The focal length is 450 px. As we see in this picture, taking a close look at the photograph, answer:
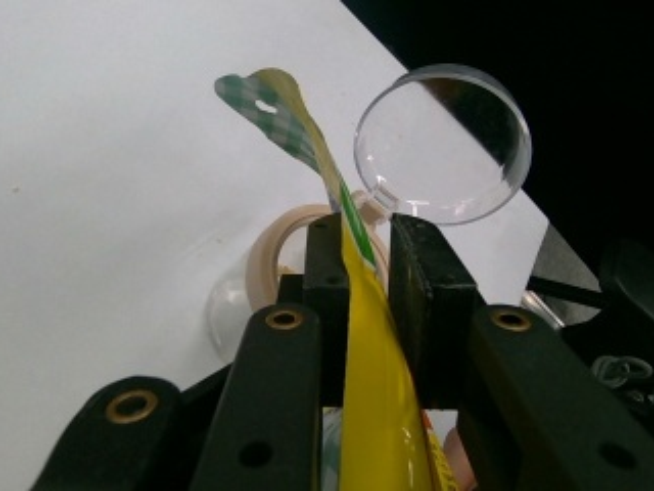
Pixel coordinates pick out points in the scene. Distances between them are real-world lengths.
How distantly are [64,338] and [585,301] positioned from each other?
54.43 inches

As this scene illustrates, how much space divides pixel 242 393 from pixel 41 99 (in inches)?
11.45

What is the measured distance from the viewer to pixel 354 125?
0.397 meters

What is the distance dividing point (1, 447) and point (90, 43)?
25.1 centimetres

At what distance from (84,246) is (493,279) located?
336 millimetres

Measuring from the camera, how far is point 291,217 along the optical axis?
21.7 centimetres

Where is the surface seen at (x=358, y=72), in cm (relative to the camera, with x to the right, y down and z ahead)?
(3.0, -16.6, 42.6)

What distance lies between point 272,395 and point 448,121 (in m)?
0.172

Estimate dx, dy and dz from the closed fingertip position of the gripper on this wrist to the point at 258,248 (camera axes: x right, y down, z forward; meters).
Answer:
(-0.042, -0.001, 0.097)

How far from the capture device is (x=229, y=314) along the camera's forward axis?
0.924 feet

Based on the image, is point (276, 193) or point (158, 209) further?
point (276, 193)

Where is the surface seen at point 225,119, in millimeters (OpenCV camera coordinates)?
(-76, -94, 332)

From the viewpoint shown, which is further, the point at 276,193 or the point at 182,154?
the point at 276,193

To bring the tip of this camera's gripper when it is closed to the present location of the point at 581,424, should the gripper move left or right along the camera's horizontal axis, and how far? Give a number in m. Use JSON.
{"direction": "right", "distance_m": 0.021}

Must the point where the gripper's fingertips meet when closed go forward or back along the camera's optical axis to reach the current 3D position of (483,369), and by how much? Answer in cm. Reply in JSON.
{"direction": "back", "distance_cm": 4.1}

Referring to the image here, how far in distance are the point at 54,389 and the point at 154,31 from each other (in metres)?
0.256

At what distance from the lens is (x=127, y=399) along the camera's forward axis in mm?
61

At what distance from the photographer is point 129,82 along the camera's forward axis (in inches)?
11.99

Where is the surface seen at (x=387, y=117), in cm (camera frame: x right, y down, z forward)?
(2.8, -5.9, 20.4)

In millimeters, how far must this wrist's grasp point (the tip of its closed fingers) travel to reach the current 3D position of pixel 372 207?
130

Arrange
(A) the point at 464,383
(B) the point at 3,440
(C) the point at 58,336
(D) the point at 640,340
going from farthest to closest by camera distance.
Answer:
1. (D) the point at 640,340
2. (C) the point at 58,336
3. (B) the point at 3,440
4. (A) the point at 464,383

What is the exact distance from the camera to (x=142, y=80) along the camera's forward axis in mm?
309

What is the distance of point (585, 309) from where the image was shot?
152.9 cm

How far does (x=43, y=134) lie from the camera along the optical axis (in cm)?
26.5

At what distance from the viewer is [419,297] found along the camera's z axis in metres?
0.082

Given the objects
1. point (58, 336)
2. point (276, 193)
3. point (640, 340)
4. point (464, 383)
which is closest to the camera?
point (464, 383)

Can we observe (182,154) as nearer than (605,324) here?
Yes
